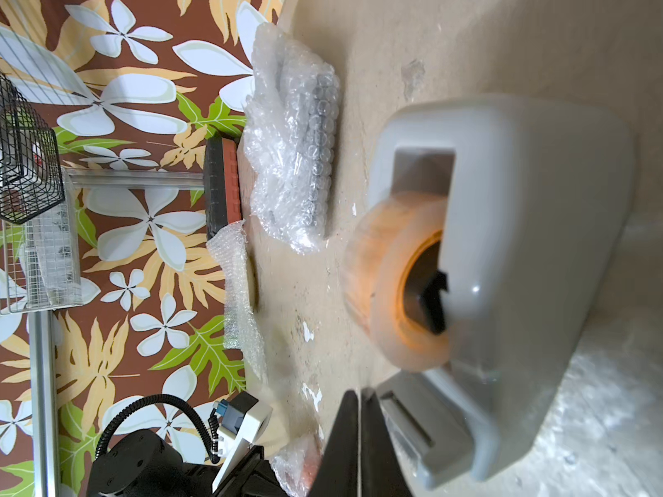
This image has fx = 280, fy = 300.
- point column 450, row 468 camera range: 8.9 cm
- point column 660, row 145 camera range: 6.4 cm
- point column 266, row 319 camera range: 49.3 cm
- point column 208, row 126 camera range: 59.8 cm
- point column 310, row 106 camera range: 19.1 cm
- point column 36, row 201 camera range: 44.9 cm
